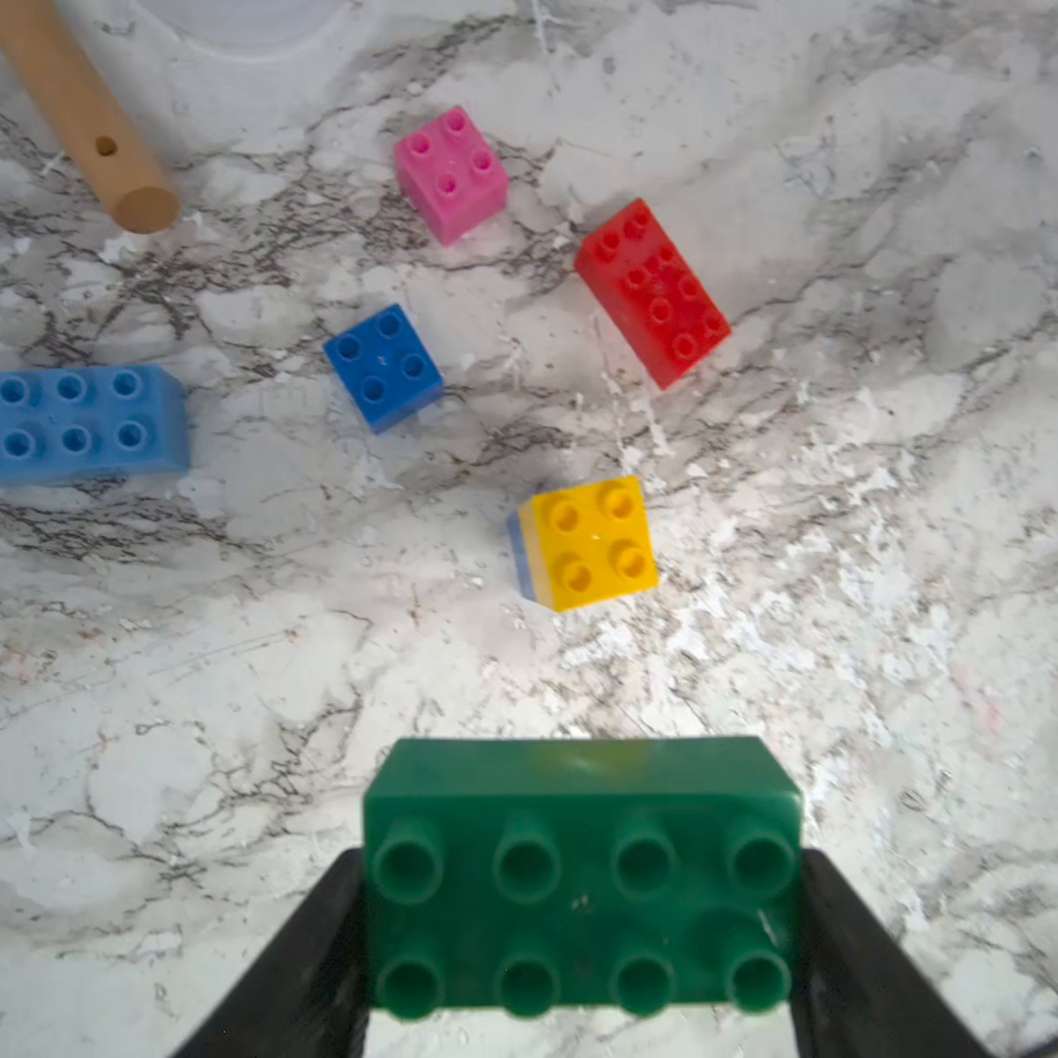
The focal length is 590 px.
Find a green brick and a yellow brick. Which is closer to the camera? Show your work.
Green brick: at (580, 872), depth ≈ 8.1 cm
Yellow brick: at (580, 526), depth ≈ 17.4 cm
Compare the depths: 8.1 < 17.4
Answer: green brick
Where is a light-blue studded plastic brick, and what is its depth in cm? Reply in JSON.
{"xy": [33, 428], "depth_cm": 19.6}
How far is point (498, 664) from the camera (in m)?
0.240
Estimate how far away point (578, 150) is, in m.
0.257
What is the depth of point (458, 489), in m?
0.240
